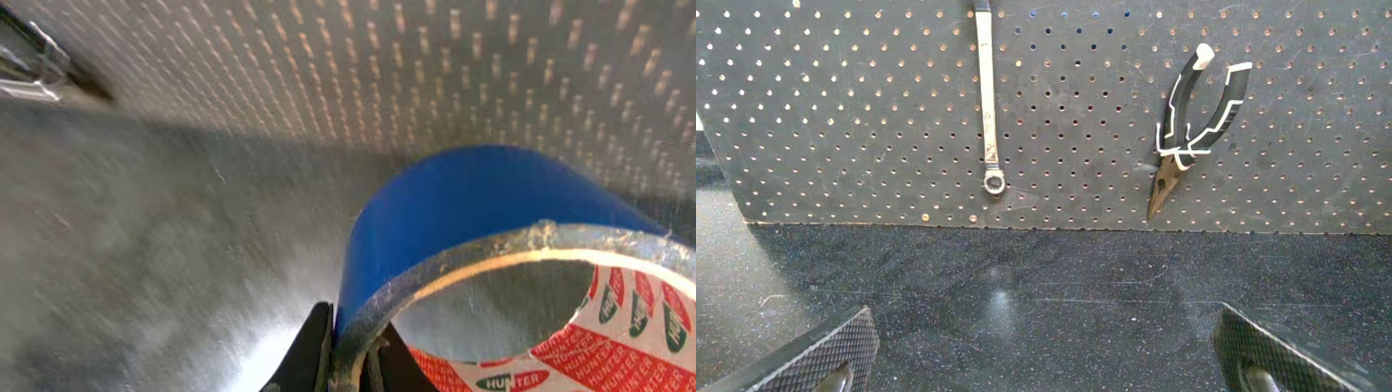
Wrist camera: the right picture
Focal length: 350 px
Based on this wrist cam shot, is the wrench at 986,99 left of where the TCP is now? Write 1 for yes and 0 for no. 1
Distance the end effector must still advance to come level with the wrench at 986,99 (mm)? 246 mm
